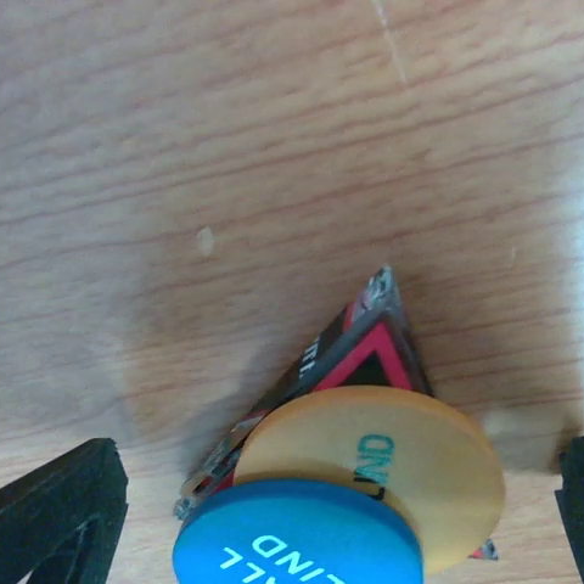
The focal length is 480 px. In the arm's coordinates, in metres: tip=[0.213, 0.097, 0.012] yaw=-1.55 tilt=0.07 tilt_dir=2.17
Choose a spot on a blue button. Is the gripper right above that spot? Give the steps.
Blue button: at (286, 529)
Where the gripper would land: (339, 467)
Error right in the image ≈ -0.008 m
Error up in the image ≈ -0.001 m
Image right, in the arm's axes = (cos(yaw), sin(yaw)) = (cos(-1.55), sin(-1.55)) = (0.021, -1.000)
Image up, in the arm's axes = (-sin(yaw), cos(yaw)) = (1.000, 0.021)
Move = error right × image right + error up × image up = -0.008 × (0.021, -1.000) + (-0.001) × (1.000, 0.021) = (-0.001, 0.008) m
Goal = tip + move = (0.213, 0.097) + (-0.001, 0.008) = (0.212, 0.105) m
Length of the move = √((-0.001)² + 0.008²) = 0.008 m
Lined up (within 0.02 m)? 0.008 < 0.02, so yes
